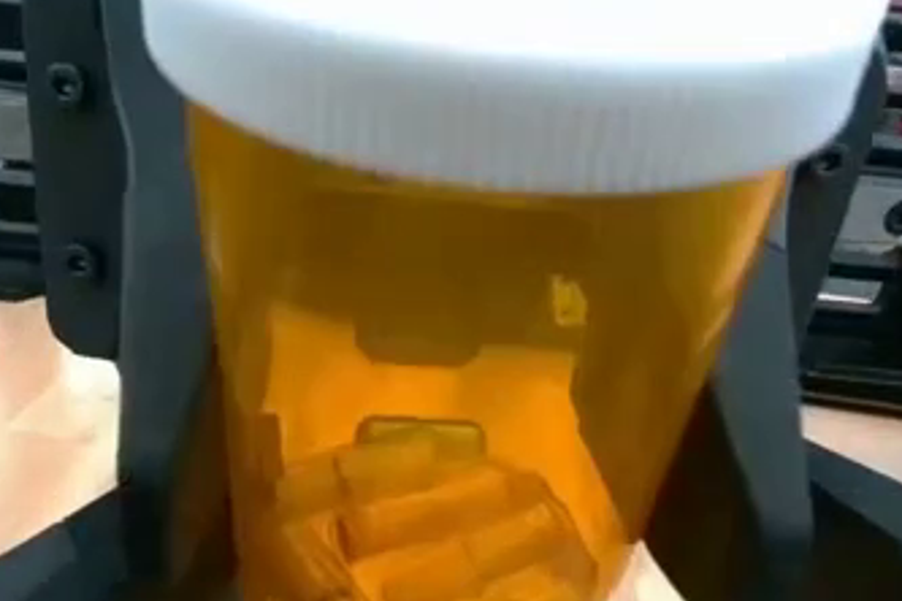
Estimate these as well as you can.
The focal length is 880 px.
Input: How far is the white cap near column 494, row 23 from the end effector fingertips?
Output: The gap from the gripper tips to the white cap near column 494, row 23 is around 72 mm.
